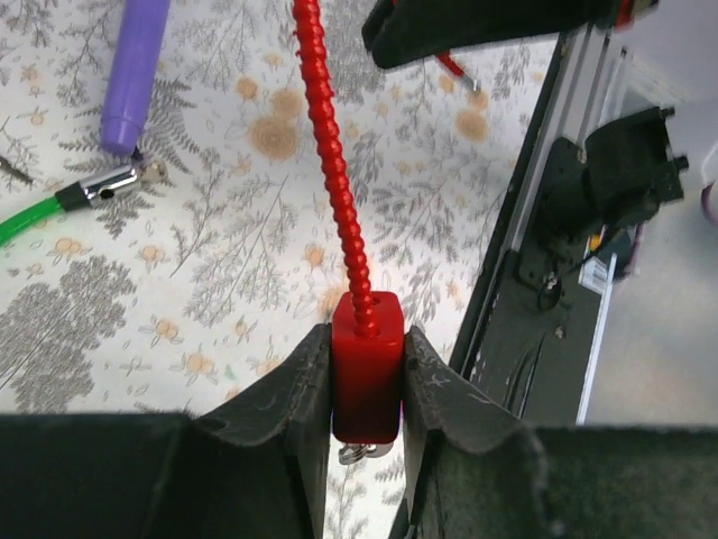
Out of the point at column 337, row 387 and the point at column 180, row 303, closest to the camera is the point at column 337, row 387.
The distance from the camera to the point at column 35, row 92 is 0.396 meters.
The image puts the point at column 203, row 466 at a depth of 0.043 meters.
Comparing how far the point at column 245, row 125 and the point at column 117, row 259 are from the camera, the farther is the point at column 245, row 125.
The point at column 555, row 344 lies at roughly 0.472 meters from the camera.
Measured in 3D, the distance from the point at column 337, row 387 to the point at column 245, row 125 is 0.376 meters.
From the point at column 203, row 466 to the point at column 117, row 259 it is 0.377 meters.
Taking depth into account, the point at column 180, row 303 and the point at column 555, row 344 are 0.351 meters apart.
